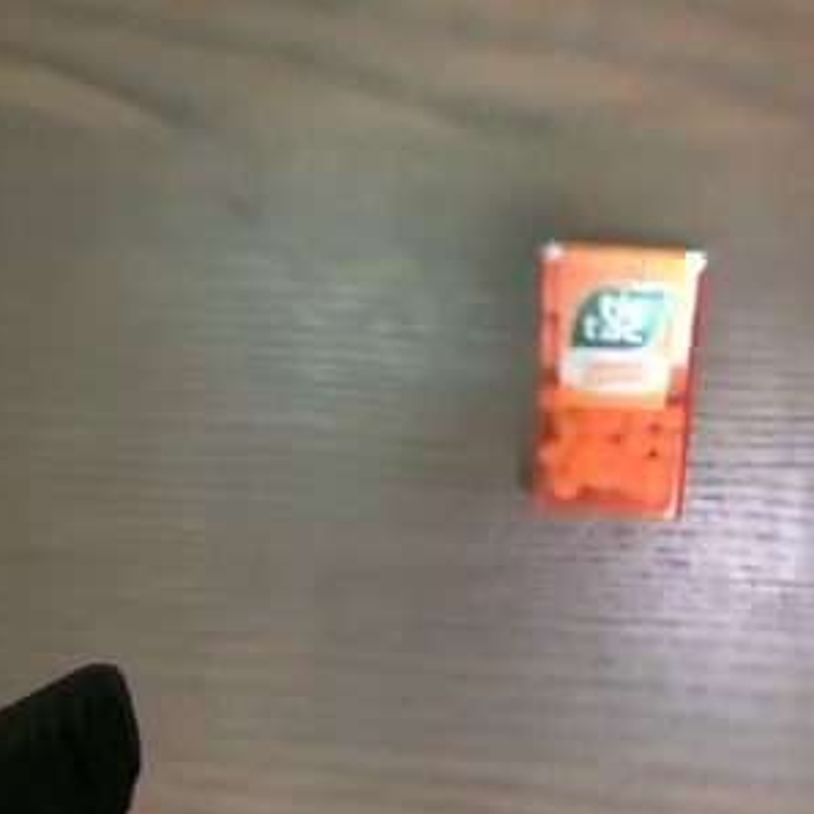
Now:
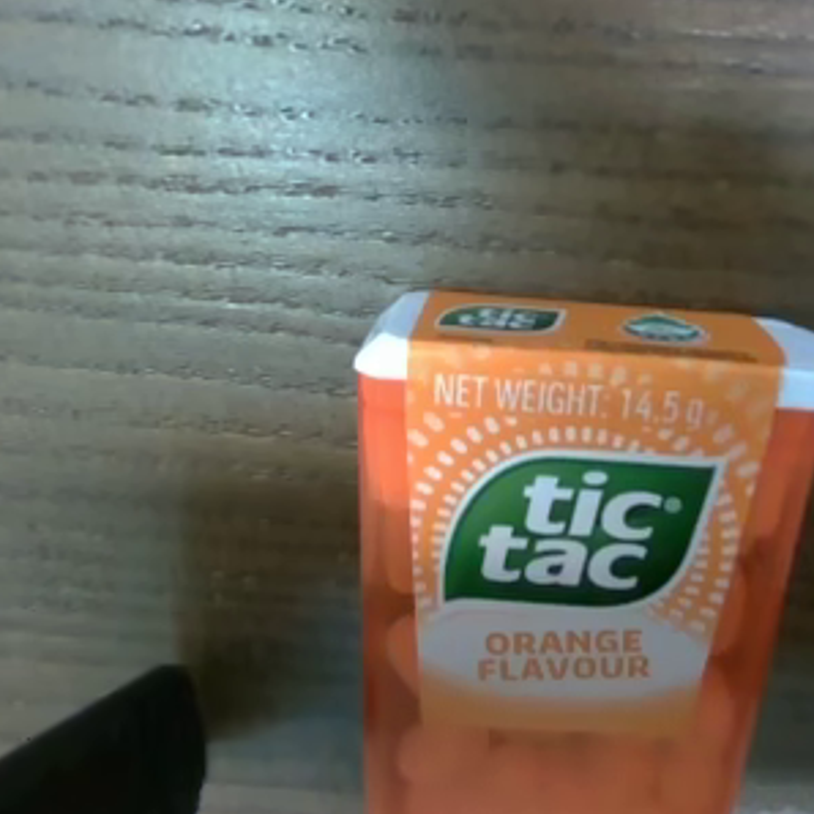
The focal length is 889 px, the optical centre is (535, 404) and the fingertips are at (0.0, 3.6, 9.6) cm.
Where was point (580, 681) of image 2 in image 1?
[619, 383]
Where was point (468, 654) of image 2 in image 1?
[578, 372]
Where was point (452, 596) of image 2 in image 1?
[573, 346]
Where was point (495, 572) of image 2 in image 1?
[589, 335]
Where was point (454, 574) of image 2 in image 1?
[574, 336]
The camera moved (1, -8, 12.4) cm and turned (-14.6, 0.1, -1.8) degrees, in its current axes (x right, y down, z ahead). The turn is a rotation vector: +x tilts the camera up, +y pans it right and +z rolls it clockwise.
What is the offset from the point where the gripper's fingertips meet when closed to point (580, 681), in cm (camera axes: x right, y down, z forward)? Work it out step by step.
In image 1: (619, 383)
Lens distortion: small
With the camera's turn undone = (619, 383) rotated by (14.6, -0.1, 1.8) degrees = (625, 153)
Shift in y = 153 - 681 = -528 px
Pixels from centre = 153 - 404 = -251 px
Depth = (focal length * move down - pixels from centre * move ahead) / shift = (889 * (-8) - (-251) * 12.4) / (-528) = (-7112 - (-3112.4)) / (-528) = -3999.6 / (-528) = 7.6 cm
Right of the camera = (x - centre x) * depth / focal length = (580 - 535) * 7.6 / 889 = 0.4 cm
Down from the camera = (y - centre y) * depth / focal length = (681 - 404) * 7.6 / 889 = 2.4 cm
From the fingertips = (right, down, depth) - fingertips = (0.4, 2.4, 7.6) - (0.0, 3.6, 9.6) = (0.4, -1.2, -2.0) cm
Between the fingers? no
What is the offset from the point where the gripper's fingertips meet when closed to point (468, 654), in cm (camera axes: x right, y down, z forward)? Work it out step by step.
In image 1: (578, 372)
Lens distortion: small
With the camera's turn undone = (578, 372) rotated by (14.6, -0.1, 1.8) degrees = (583, 139)
Shift in y = 139 - 654 = -515 px
Pixels from centre = 139 - 404 = -265 px
Depth = (focal length * move down - pixels from centre * move ahead) / shift = (889 * (-8) - (-265) * 12.4) / (-515) = (-7112 - (-3286)) / (-515) = -3826 / (-515) = 7.4 cm
Right of the camera = (x - centre x) * depth / focal length = (468 - 535) * 7.4 / 889 = -0.6 cm
Down from the camera = (y - centre y) * depth / focal length = (654 - 404) * 7.4 / 889 = 2.1 cm
From the fingertips = (right, down, depth) - fingertips = (-0.6, 2.1, 7.4) - (0.0, 3.6, 9.6) = (-0.6, -1.5, -2.2) cm
Between the fingers? no
